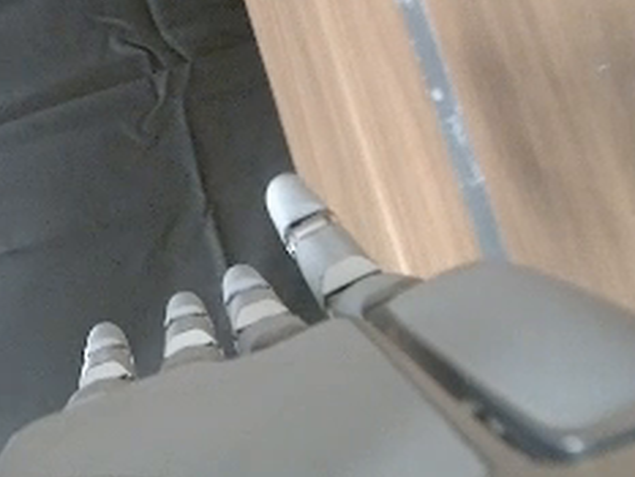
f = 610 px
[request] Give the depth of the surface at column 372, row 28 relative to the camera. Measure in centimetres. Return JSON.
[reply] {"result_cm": 30.4}
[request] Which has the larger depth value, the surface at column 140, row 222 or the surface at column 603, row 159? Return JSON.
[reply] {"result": "surface at column 140, row 222"}
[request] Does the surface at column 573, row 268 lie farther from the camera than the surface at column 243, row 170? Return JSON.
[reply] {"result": false}
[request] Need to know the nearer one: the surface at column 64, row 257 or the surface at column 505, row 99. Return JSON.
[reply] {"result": "surface at column 505, row 99"}
